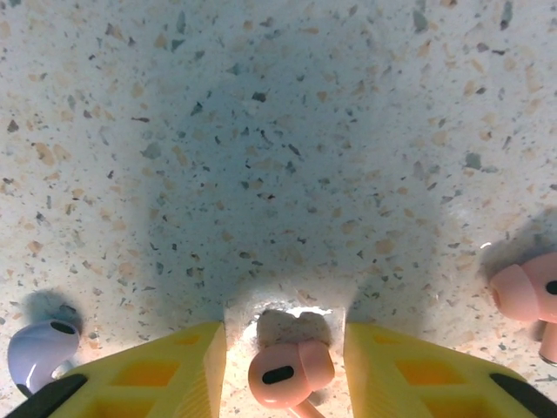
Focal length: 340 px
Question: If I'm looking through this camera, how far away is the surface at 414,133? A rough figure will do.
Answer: The depth is 7 cm.

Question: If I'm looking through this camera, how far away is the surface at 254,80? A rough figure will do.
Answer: 7 cm, roughly.

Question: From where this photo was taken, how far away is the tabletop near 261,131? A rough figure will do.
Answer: Roughly 7 cm from the viewpoint.

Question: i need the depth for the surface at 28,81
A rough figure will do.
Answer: That's 7 cm.

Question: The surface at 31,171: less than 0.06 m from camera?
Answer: no

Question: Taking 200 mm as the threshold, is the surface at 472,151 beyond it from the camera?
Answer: no

